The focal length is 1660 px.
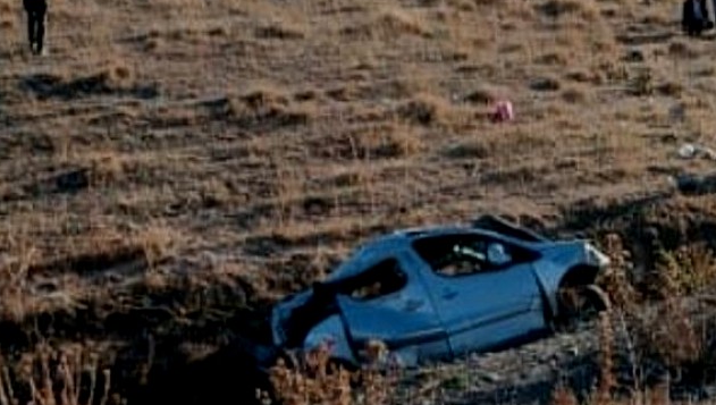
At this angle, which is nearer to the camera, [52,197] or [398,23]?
[52,197]

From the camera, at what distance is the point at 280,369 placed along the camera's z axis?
8.32 metres

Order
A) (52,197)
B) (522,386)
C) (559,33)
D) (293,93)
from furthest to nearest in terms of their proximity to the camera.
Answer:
1. (559,33)
2. (293,93)
3. (52,197)
4. (522,386)

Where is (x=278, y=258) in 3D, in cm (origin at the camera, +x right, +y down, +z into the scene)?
(-68, 47, 1413)

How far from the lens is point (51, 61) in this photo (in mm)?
20959

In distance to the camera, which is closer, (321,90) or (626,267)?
(626,267)

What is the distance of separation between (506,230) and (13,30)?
11.7 metres

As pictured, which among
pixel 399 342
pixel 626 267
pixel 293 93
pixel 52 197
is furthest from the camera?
pixel 293 93

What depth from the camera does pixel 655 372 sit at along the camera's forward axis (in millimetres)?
9128

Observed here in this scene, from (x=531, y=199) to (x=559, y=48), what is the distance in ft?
22.8

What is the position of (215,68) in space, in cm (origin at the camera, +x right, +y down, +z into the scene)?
(-180, -169, 2097)

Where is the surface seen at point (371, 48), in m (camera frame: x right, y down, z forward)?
(0.18, -2.06, 22.19)

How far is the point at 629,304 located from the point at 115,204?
640cm

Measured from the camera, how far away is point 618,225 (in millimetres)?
15014

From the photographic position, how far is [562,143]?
57.9 feet

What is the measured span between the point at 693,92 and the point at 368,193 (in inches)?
238

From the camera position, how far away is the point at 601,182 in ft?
53.5

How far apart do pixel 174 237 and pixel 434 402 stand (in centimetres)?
591

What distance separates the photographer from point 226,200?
15785mm

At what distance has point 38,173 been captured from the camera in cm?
1666

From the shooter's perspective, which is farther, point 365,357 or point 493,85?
point 493,85

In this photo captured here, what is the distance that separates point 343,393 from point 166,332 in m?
5.48

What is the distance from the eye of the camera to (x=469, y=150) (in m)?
17.4
